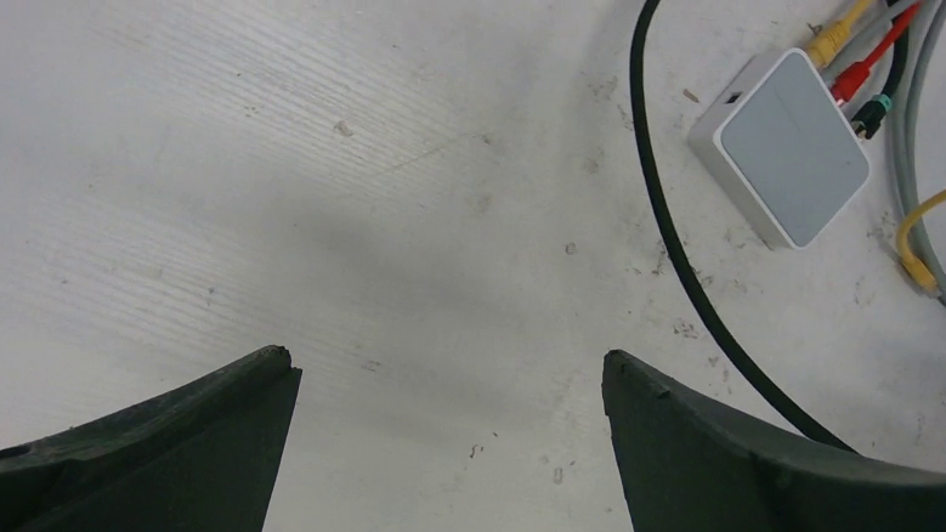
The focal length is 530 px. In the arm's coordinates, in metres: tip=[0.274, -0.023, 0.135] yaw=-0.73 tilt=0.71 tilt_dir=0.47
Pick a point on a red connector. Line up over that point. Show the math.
Red connector: at (850, 79)
Spot straight below the gripper: (380, 275)
Offset right in the picture: about 0.272 m
Offset up in the picture: about 0.107 m
Picture right, in the arm's axes = (cos(yaw), sin(yaw)) = (cos(-0.73), sin(-0.73)) = (0.745, -0.667)
Picture up, in the arm's axes = (-sin(yaw), cos(yaw)) = (0.667, 0.745)
Move = offset right * picture right + offset up * picture up = 0.272 * (0.745, -0.667) + 0.107 * (0.667, 0.745) = (0.274, -0.102) m
Target = tip + move = (0.274, -0.023) + (0.274, -0.102) = (0.548, -0.125) m
Length of the move = sqrt(0.274^2 + (-0.102)^2) = 0.292 m
Lined up before the move (within 0.02 m)? 0.292 >= 0.02, so no
